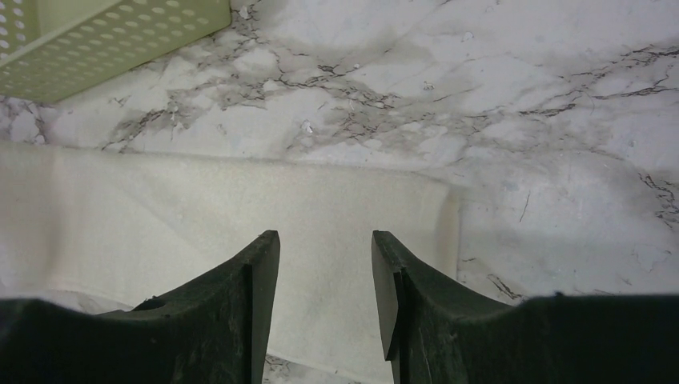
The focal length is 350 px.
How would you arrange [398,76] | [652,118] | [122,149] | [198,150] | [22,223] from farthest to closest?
1. [22,223]
2. [122,149]
3. [198,150]
4. [398,76]
5. [652,118]

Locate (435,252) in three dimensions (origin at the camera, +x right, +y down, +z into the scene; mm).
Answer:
(65, 40, 240)

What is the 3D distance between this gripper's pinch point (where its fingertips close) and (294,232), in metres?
0.137

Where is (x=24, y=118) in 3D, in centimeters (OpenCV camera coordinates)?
(-39.4, -9.4, 42.5)

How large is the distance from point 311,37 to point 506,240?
0.210m

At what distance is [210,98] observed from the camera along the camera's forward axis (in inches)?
12.38

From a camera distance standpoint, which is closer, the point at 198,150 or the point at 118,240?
the point at 198,150

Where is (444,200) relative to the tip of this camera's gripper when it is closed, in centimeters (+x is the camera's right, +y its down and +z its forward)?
(7.7, -1.4, 8.9)

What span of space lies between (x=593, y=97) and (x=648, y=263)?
0.101 meters

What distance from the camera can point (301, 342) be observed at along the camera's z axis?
0.917 ft

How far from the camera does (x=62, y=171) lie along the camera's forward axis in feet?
1.299

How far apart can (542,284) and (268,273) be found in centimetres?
17.9

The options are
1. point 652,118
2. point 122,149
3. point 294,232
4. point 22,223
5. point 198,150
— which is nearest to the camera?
point 652,118

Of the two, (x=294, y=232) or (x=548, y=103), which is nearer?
(x=548, y=103)

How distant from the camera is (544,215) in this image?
21.6cm

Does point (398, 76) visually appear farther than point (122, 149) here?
No

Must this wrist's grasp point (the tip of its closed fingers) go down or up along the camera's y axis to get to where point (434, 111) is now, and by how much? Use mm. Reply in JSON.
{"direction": "up", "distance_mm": 76}

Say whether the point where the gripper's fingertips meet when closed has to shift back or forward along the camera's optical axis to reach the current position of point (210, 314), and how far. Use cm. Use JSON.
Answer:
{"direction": "back", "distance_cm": 7.8}

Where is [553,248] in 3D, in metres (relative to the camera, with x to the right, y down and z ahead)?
(0.131, 0.034, 0.214)

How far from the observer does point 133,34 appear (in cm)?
28.7

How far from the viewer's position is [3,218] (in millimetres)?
441

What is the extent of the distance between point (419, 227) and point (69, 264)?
1.304 ft

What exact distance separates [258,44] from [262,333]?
0.256 meters

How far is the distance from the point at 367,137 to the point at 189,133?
175mm

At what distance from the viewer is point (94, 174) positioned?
37.5cm

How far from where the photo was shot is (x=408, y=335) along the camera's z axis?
8.1 cm

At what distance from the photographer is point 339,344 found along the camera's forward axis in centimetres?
26.7
